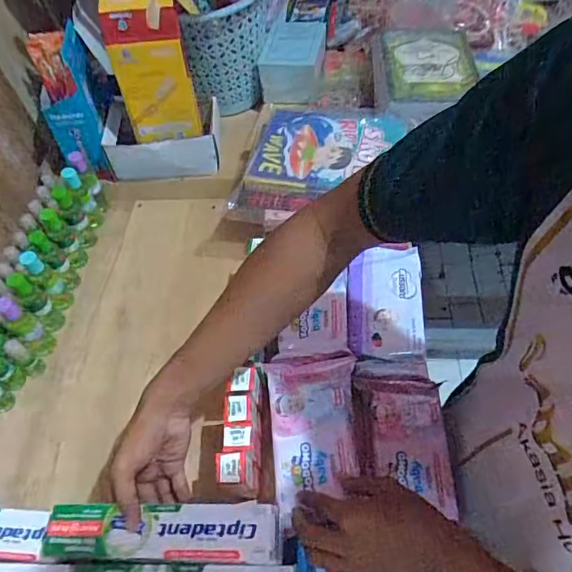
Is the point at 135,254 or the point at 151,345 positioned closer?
the point at 151,345

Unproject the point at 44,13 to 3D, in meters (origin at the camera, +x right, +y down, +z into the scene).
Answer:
(-0.429, -0.485, 0.864)

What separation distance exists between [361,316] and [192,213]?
0.372 meters

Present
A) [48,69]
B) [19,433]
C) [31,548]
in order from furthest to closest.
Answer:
[48,69]
[19,433]
[31,548]

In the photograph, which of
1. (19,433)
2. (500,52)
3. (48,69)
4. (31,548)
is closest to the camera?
(31,548)

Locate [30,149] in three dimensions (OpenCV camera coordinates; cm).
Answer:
(-44.8, -23.9, 85.5)

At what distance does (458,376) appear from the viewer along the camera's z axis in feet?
4.395

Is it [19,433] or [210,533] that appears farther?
[19,433]

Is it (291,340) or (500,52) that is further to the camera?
(500,52)

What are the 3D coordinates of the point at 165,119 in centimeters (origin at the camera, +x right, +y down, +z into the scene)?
(-19.6, -27.1, 79.2)

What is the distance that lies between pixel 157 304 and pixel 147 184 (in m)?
0.235

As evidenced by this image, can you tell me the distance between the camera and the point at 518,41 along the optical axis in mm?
907

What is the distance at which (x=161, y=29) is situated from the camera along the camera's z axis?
68.2 centimetres

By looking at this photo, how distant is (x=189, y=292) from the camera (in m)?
0.755

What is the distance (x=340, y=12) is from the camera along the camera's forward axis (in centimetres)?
104.3

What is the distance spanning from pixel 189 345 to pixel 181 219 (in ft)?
1.283

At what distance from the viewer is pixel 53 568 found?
0.490 m

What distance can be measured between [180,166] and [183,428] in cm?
48.6

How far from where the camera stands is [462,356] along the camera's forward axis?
4.562 ft

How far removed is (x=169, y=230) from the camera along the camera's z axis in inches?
32.21

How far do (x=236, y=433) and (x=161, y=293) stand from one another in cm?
30.3

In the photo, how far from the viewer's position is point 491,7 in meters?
0.939

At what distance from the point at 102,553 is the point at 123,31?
2.151 feet
